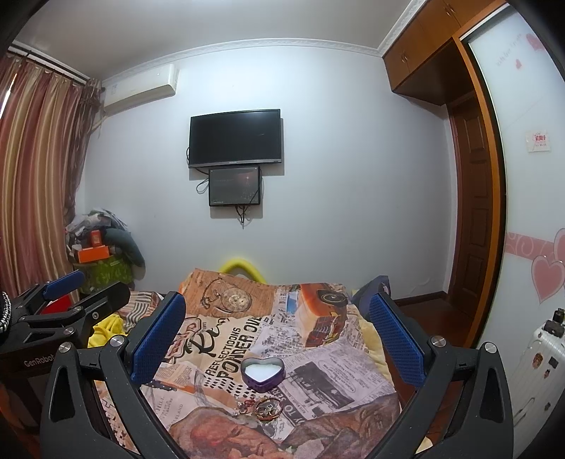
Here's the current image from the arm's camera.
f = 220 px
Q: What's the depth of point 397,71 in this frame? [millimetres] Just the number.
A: 1307
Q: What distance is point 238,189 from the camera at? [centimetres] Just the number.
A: 158.5
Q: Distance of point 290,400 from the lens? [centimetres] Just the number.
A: 34.4
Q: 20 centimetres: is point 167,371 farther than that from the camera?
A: Yes.
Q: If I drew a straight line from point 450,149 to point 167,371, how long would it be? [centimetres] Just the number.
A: 259.8
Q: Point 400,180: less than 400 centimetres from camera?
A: Yes.
